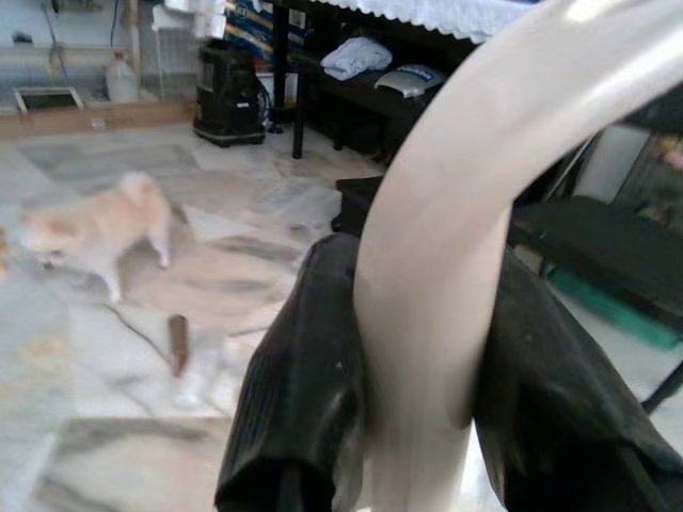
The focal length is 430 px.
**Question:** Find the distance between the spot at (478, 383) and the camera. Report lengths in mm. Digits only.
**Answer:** 67

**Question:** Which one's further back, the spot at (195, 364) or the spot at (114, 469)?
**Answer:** spot at (195, 364)

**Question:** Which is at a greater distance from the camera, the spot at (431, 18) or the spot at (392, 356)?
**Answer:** spot at (431, 18)

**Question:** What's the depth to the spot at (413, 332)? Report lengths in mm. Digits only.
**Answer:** 61

